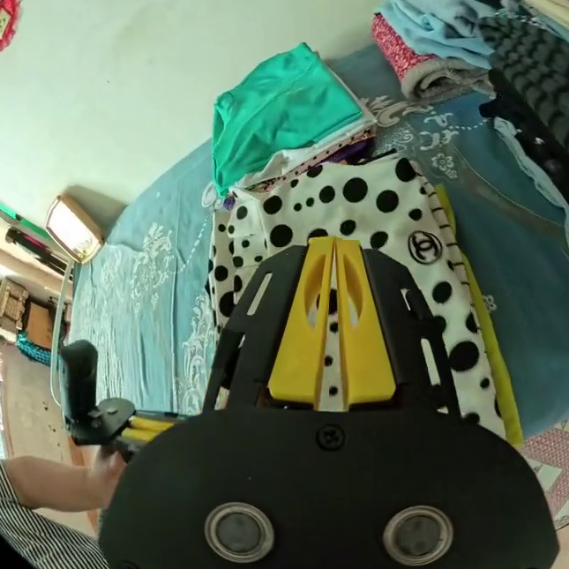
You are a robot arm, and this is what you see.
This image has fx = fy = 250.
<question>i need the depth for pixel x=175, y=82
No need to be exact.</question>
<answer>Somewhere near 73 centimetres.</answer>
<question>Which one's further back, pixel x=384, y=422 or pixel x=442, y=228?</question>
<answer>Pixel x=442, y=228.</answer>
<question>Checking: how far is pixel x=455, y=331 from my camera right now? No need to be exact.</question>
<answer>Close to 19 centimetres.</answer>
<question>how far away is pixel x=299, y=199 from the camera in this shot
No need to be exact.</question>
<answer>It's roughly 29 centimetres from the lens.</answer>
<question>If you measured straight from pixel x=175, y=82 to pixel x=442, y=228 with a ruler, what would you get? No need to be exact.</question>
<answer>About 106 centimetres, straight-line.</answer>
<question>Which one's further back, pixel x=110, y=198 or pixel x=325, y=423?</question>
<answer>That would be pixel x=110, y=198.</answer>
